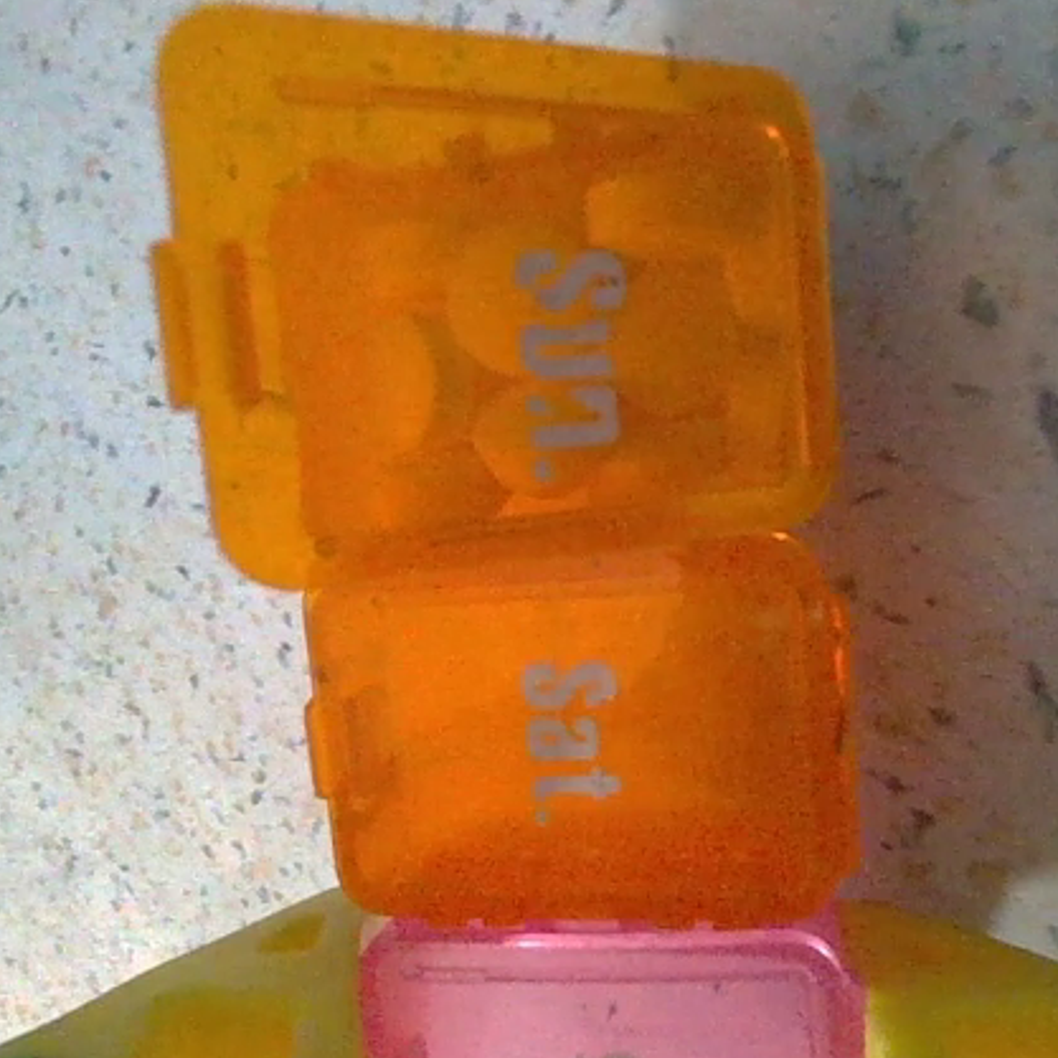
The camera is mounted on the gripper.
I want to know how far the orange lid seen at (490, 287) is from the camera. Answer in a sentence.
The z-distance from the camera to the orange lid seen at (490, 287) is 68 millimetres.
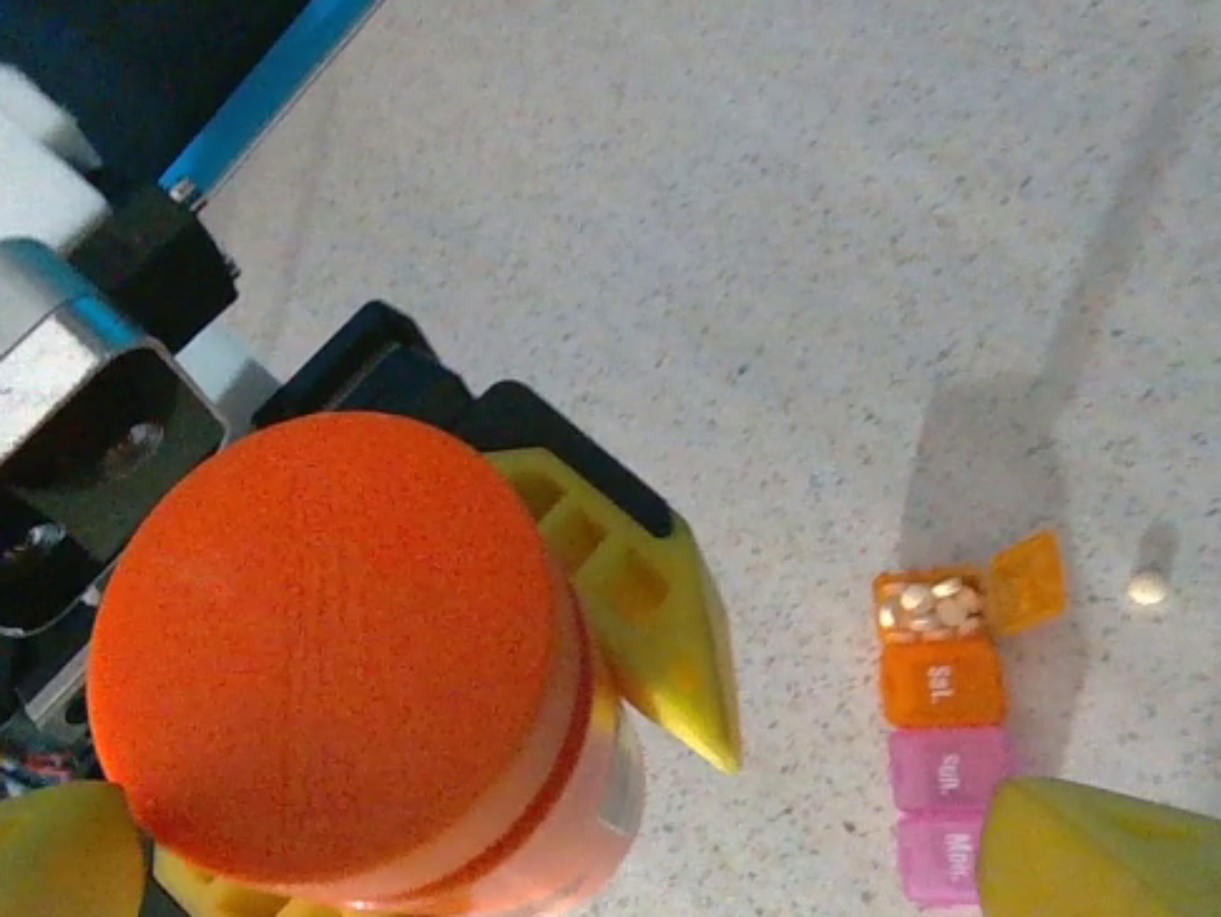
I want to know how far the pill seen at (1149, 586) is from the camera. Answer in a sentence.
The z-distance from the camera to the pill seen at (1149, 586) is 343 millimetres.
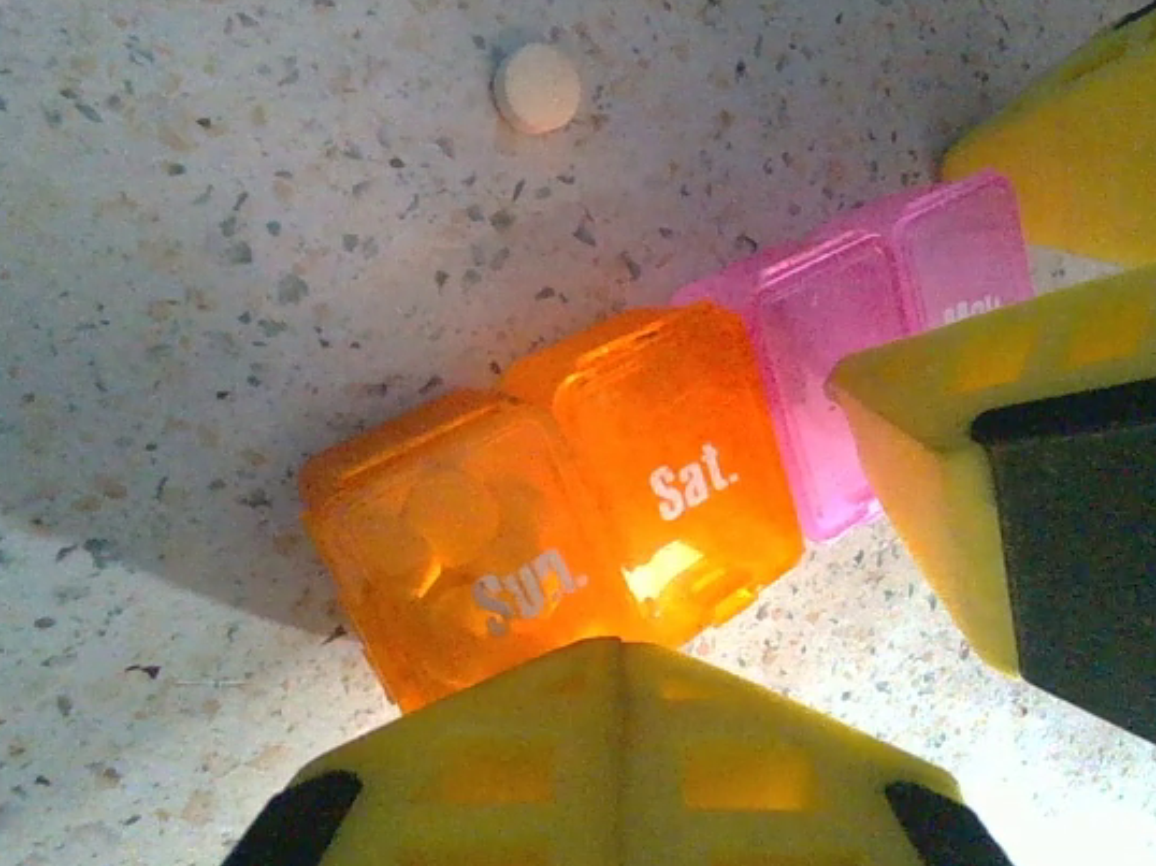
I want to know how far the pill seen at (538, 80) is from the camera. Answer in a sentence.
The z-distance from the camera to the pill seen at (538, 80) is 110 millimetres.
